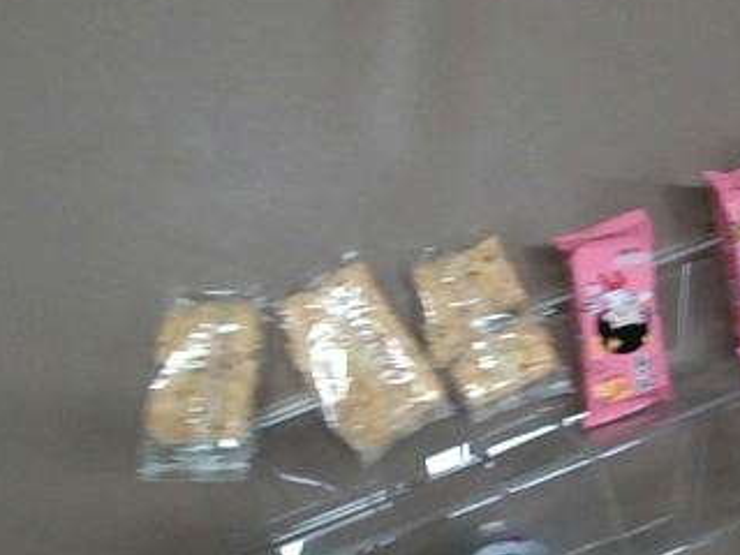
- Could you estimate how far the spot at (x=79, y=186) is from the camera? No need to be exact. Write numbers in words.
- Fifty-seven centimetres
- Give me the range from the camera to the spot at (x=116, y=257). No need to be exact. Write numbers in words.
- Fifty-seven centimetres
- The spot at (x=408, y=82) is how far from the camera? No need to be exact. Write numbers in words.
- Fifty-eight centimetres
- What is the distance between the spot at (x=435, y=352) and the spot at (x=116, y=257), measured point to point? No need to be exact. Write numbers in words.
- Twenty-one centimetres
- how far the spot at (x=79, y=186) from the spot at (x=424, y=271)
No need to be exact. Write numbers in words.
- Twenty-two centimetres
